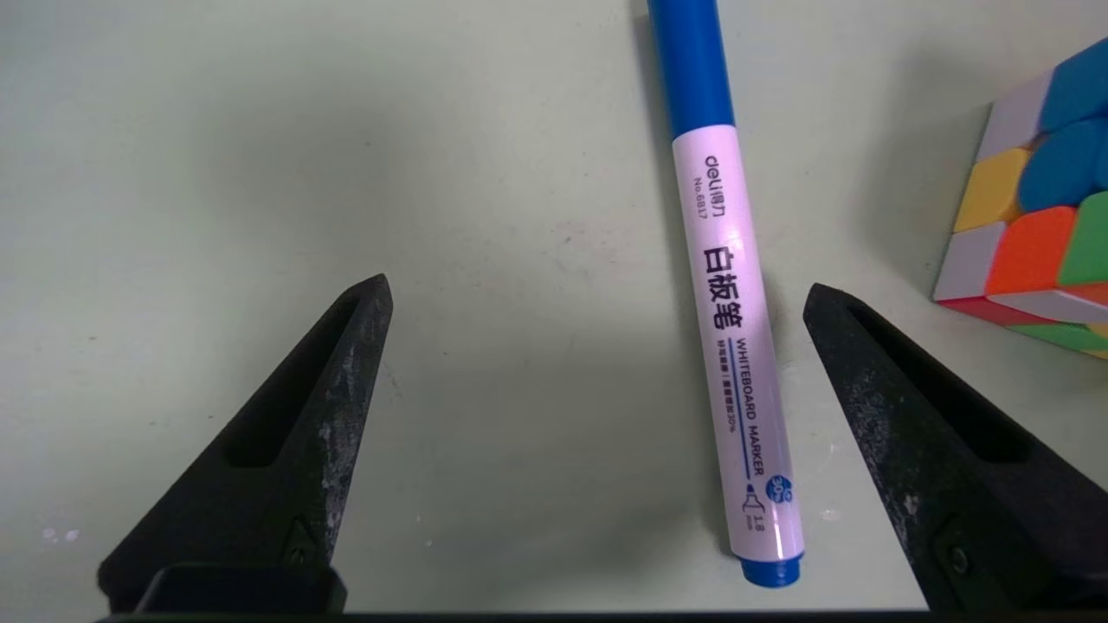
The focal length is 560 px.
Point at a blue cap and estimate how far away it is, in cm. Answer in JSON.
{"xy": [695, 72], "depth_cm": 13.1}
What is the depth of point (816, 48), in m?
0.145
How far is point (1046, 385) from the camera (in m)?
0.139
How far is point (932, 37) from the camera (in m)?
0.144
